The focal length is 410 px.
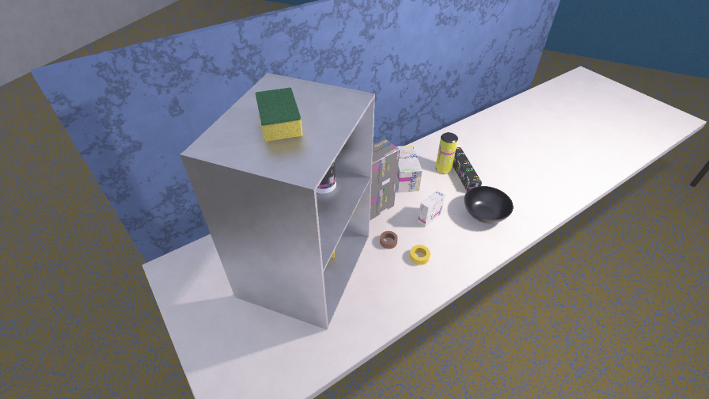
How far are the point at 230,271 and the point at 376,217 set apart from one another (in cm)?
45.7

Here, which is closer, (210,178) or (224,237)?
(210,178)

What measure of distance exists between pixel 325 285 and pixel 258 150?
17.91 inches

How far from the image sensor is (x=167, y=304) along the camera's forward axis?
0.997m

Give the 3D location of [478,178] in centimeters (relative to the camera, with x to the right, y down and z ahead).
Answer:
(38.2, -6.5, 125.7)

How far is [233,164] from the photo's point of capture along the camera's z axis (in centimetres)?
67.4

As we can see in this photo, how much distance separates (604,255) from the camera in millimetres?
1935

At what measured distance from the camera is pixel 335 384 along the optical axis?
4.964 feet

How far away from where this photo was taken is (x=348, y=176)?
0.985 meters

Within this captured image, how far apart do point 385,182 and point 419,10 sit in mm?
668

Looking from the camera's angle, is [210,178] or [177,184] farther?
[177,184]

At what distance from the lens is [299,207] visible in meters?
0.672

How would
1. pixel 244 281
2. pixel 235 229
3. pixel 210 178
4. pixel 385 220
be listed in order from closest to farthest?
pixel 210 178 < pixel 235 229 < pixel 244 281 < pixel 385 220

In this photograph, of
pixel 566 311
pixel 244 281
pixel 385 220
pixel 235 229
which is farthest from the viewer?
pixel 566 311

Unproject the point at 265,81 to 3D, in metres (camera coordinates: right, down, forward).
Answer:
(-0.189, -0.249, 0.864)

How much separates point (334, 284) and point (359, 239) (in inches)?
6.32

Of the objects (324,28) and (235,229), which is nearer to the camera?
(235,229)

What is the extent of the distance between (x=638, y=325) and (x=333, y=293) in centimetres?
142.2

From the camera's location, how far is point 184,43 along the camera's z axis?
3.334ft

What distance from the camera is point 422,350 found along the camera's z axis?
5.267 feet

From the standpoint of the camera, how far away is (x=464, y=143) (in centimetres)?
145.3

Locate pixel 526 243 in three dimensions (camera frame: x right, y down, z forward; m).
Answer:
(0.479, 0.122, 1.133)

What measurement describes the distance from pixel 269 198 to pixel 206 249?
52.3 cm
